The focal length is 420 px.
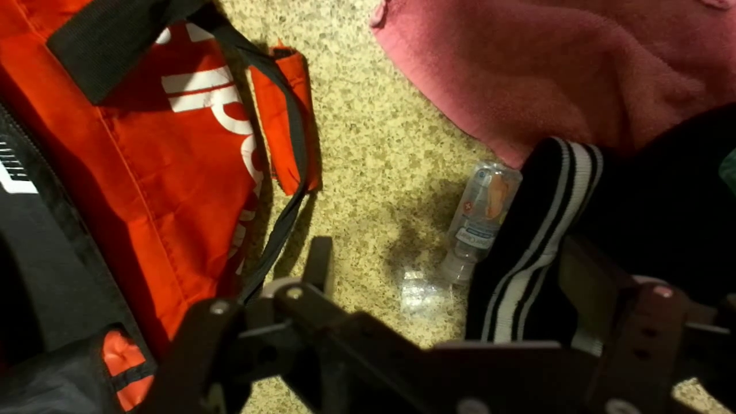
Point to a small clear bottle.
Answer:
[486,206]

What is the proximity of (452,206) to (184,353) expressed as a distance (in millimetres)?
274

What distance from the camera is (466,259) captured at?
32.1cm

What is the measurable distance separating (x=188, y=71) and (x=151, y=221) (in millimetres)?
98

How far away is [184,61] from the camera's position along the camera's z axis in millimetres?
268

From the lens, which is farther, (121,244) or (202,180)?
(202,180)

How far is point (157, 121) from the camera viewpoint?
26.2 cm

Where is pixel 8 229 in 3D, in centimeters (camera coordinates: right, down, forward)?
(-33.5, 2.0, 39.1)

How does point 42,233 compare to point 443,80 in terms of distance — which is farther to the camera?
point 42,233

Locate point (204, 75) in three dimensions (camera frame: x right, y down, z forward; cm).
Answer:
(-11.0, -8.8, 27.9)

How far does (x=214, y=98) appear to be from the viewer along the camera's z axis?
0.953 ft

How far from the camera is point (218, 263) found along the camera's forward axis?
1.005 feet

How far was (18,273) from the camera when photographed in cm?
40.6

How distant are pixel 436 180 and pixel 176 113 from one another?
19.3cm

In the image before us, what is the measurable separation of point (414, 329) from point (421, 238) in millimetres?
90

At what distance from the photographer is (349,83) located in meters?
0.318

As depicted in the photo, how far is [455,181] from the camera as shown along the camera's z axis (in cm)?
33.3

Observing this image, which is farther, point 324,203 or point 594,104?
point 324,203
